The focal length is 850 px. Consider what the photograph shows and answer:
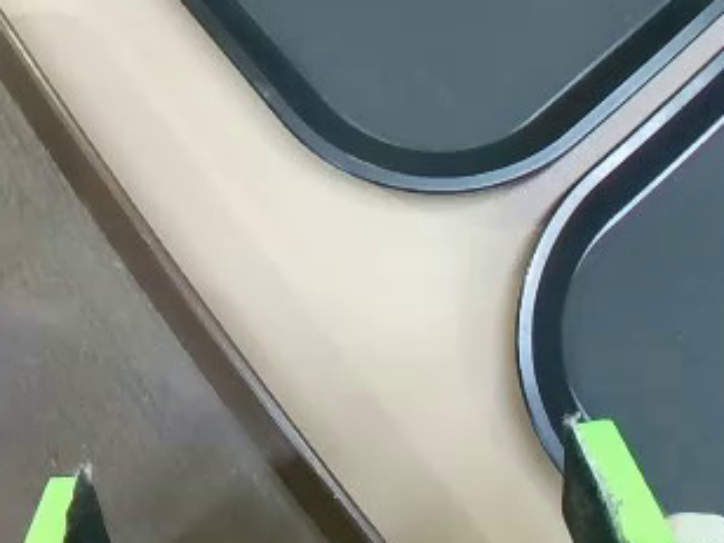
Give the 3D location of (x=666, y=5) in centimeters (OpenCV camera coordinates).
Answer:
(9.4, -7.9, 24.0)

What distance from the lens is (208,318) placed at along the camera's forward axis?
23.9 cm

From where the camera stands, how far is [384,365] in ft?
0.797

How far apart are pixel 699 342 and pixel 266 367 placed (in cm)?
12.6

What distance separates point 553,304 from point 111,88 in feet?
0.488

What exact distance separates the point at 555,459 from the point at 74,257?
15.3 cm

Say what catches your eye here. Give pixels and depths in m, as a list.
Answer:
- brown tray (24,299): 0.250 m

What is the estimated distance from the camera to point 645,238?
0.237m

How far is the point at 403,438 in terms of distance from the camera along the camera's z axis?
0.241m

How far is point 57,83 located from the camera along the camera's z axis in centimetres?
25.6

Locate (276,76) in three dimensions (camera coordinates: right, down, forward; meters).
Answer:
(-0.025, -0.057, 0.246)

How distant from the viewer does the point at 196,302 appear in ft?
0.786

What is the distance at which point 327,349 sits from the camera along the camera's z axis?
0.244 metres

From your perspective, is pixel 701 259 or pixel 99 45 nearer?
pixel 701 259

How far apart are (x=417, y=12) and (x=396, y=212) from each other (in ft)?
0.198

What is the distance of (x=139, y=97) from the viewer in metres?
0.253
